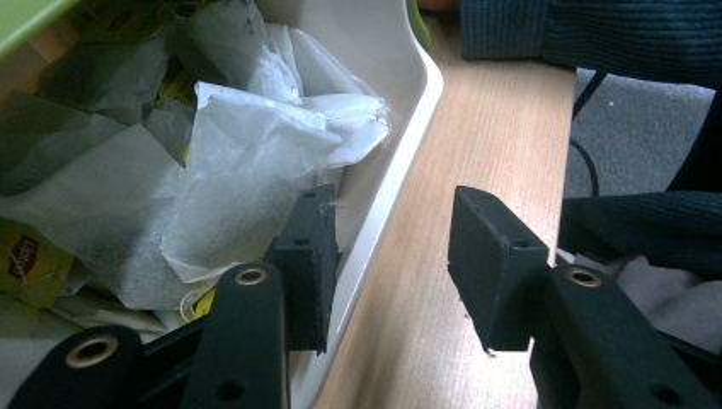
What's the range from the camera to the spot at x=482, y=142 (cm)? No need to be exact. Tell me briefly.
Maybe 19 cm.
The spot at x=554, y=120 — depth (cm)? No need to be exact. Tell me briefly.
Roughly 20 cm.
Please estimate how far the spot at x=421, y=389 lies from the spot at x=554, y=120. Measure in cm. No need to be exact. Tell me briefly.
It comes to 15 cm.
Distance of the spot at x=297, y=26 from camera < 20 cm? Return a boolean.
true
